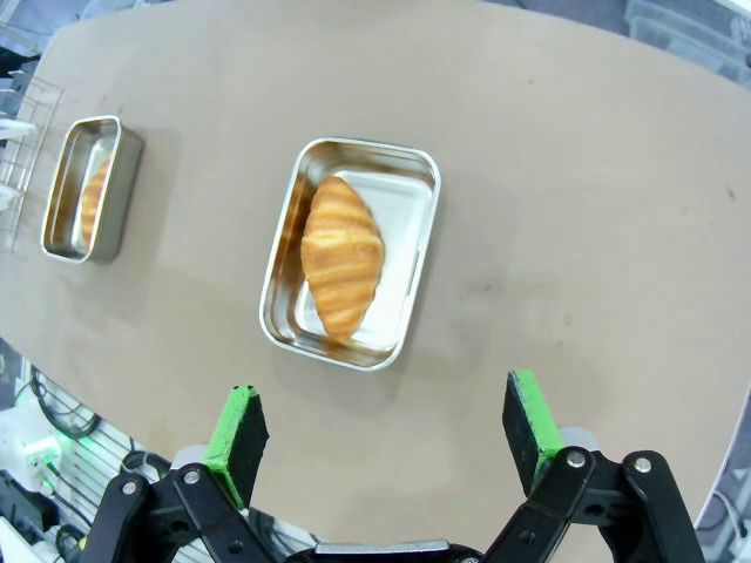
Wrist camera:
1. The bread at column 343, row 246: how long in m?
About 0.120 metres
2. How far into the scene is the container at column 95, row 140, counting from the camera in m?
About 0.480 metres
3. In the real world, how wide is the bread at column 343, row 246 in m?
About 0.071 metres
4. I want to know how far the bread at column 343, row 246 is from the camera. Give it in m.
About 0.350 metres
